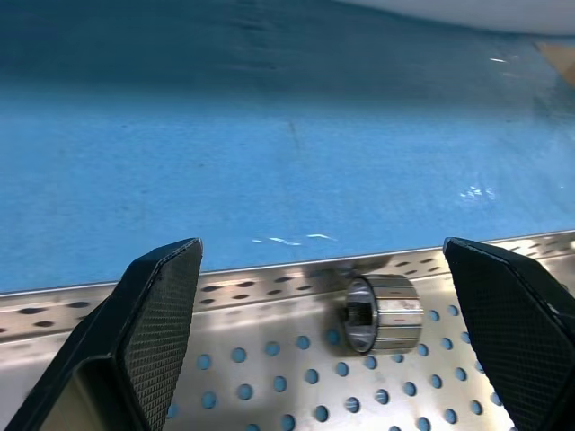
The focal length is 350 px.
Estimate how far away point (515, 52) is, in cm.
40.2
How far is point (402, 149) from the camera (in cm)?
24.4
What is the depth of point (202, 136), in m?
0.20
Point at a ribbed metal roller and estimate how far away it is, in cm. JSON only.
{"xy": [384, 312], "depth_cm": 14.2}
